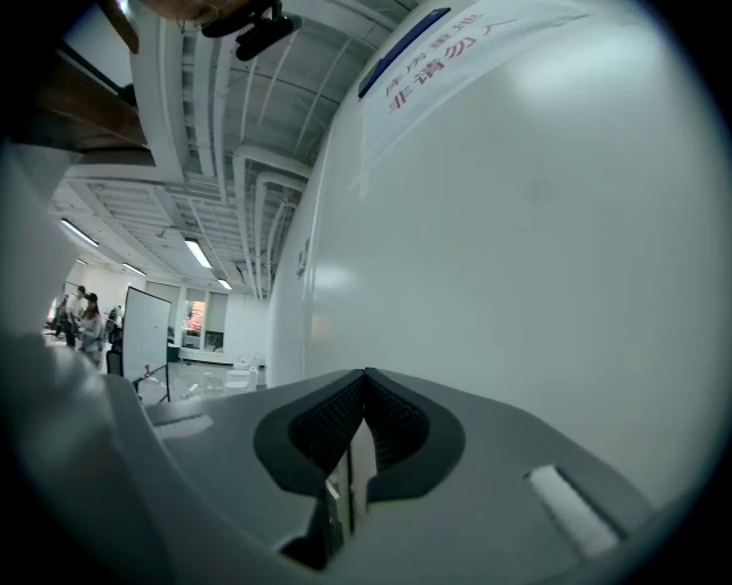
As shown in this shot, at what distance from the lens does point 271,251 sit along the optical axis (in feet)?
7.083

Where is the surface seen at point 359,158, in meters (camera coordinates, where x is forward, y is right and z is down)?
(0.224, -0.011, -0.198)

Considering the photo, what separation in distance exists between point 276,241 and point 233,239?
0.682 meters

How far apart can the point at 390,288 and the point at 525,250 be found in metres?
0.089

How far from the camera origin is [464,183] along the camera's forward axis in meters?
0.085

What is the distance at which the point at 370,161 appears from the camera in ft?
0.632

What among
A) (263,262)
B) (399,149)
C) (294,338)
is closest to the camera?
(399,149)

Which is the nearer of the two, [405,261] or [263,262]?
[405,261]

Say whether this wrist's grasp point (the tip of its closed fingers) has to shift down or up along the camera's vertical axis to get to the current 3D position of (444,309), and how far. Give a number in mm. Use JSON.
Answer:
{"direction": "up", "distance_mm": 42}

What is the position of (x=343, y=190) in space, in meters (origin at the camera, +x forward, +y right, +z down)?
(0.256, -0.037, -0.161)

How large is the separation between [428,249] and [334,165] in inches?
14.96

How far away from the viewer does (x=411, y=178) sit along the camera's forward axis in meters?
0.124

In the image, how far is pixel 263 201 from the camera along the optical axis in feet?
4.062

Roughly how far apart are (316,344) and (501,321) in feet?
0.807

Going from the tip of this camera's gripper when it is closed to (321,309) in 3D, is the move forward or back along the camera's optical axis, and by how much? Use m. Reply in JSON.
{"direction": "forward", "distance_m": 0.145}

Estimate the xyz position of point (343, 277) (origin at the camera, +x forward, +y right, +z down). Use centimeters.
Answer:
(20.2, -2.7, -1.5)

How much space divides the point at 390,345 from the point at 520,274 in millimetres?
91

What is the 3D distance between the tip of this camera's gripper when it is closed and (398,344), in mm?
34

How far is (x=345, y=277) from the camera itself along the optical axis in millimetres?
197

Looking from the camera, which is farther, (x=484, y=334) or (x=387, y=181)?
(x=387, y=181)

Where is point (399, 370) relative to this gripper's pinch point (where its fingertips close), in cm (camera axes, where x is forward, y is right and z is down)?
(0.3, 2.9, 0.2)

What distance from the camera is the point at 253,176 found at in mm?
1039

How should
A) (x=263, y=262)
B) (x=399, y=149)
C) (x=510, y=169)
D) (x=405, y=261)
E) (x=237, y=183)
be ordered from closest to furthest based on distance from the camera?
(x=510, y=169) < (x=405, y=261) < (x=399, y=149) < (x=237, y=183) < (x=263, y=262)

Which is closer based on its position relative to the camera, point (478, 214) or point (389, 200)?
point (478, 214)

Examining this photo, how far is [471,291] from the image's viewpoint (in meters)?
0.078

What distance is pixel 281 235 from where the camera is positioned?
1.858 meters

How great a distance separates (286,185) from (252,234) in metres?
0.948
